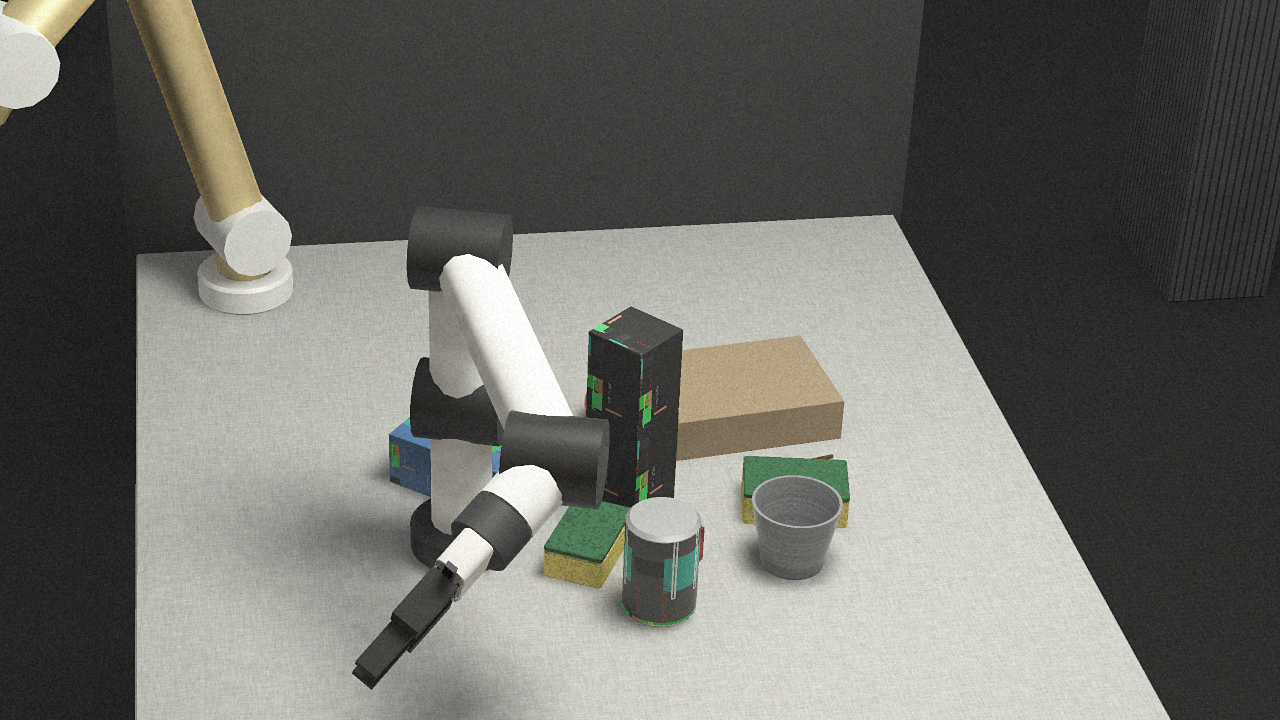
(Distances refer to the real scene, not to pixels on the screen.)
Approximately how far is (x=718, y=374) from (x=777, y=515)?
0.821 ft

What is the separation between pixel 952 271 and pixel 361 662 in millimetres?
2373

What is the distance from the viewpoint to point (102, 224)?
4.231 m

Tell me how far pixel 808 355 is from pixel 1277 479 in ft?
4.211

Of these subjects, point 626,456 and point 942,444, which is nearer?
point 626,456

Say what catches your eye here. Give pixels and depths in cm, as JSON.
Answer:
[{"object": "can", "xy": [661, 561], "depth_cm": 230.2}, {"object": "sponge", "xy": [586, 544], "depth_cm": 239.6}]

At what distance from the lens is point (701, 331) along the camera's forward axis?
9.281 feet

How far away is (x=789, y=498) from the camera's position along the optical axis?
2454mm

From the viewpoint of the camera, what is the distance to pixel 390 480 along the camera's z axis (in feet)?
8.332

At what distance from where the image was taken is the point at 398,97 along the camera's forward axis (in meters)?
2.884

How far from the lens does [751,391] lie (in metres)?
2.627

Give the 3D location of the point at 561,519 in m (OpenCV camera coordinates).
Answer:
(-0.080, 0.162, 2.431)

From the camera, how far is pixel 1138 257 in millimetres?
4251

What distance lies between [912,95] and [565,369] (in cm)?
60.8

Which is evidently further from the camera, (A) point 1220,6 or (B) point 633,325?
(A) point 1220,6

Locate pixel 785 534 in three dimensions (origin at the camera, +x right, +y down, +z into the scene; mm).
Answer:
(145, 174, 2380)

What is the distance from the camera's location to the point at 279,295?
2828 millimetres

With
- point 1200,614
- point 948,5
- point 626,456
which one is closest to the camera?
point 626,456
